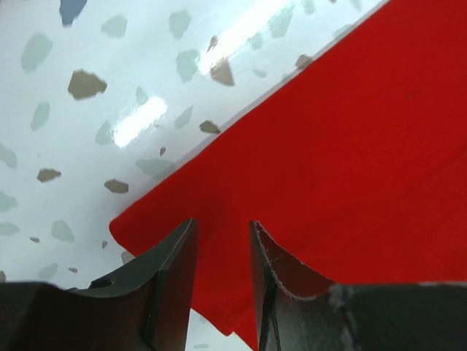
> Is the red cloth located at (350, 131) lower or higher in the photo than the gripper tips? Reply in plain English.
In the photo, the red cloth located at (350, 131) appears higher than the gripper tips.
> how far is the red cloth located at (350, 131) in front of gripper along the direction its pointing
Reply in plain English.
In the gripper's forward direction, the gap from the tips to the red cloth located at (350, 131) measures 6 centimetres.
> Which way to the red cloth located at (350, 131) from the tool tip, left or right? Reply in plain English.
In the photo, the red cloth located at (350, 131) is found to the right of the gripper.
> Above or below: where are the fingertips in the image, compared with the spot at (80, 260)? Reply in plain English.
The fingertips appear above the spot at (80, 260) in the image.
